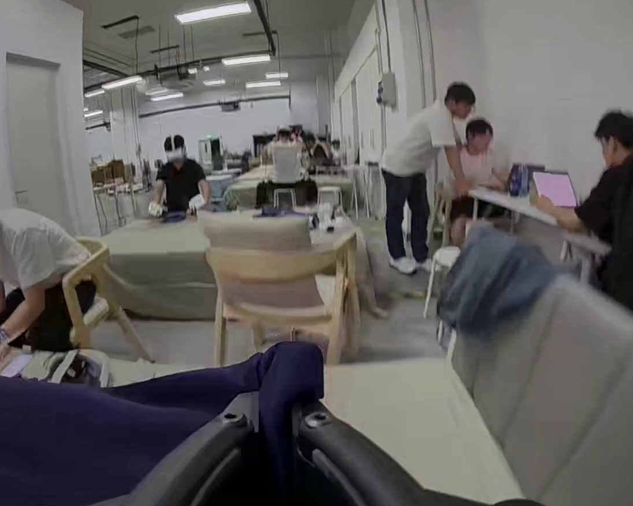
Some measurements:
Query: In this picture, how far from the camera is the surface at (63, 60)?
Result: 231.9 centimeters
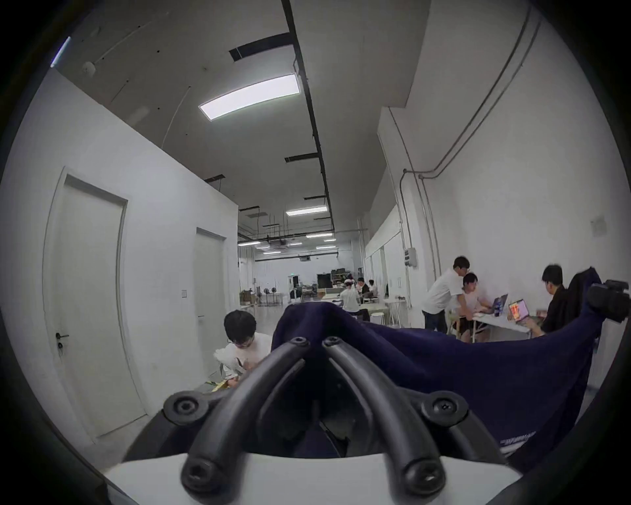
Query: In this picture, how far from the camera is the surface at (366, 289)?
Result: 664.7 centimeters
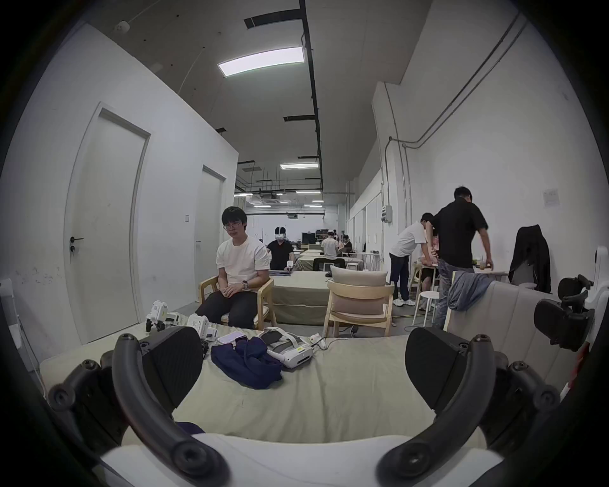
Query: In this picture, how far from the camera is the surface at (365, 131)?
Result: 568.9 centimeters
